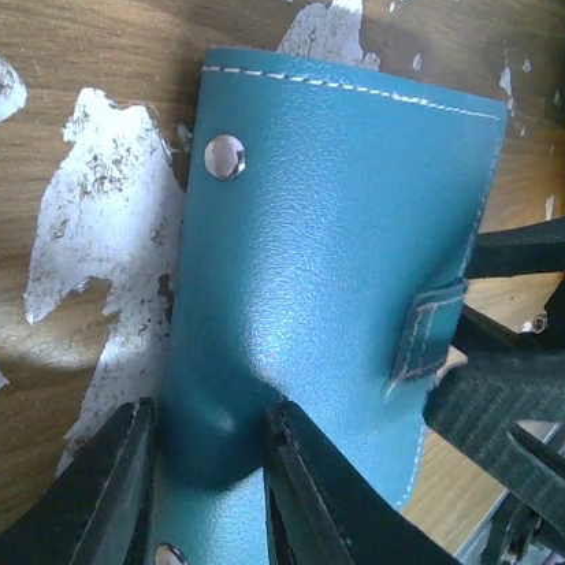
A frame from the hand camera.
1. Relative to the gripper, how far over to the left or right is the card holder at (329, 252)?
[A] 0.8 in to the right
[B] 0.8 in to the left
A
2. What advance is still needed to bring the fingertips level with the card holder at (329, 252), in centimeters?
0.8 cm
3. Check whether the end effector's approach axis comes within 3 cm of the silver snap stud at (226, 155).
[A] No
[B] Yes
A
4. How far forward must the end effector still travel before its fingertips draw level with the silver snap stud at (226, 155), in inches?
0.2 in
